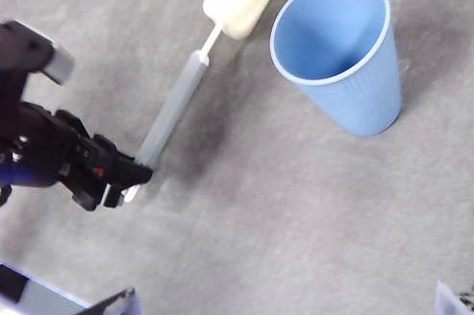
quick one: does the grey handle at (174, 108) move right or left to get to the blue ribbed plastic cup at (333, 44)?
right
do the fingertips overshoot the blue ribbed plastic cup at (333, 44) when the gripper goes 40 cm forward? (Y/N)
Y
